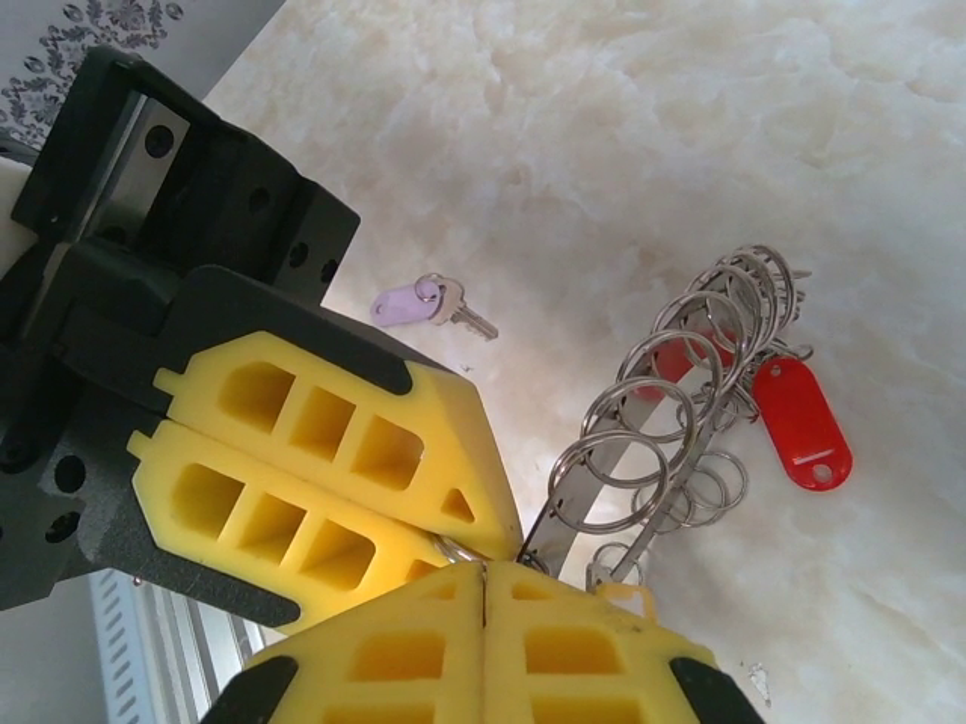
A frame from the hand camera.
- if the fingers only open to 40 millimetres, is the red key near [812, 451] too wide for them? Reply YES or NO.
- NO.
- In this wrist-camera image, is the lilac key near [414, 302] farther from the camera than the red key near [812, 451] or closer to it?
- Farther.
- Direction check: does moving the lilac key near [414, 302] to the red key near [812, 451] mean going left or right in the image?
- Right.
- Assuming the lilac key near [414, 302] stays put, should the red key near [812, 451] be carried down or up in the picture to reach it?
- Up.
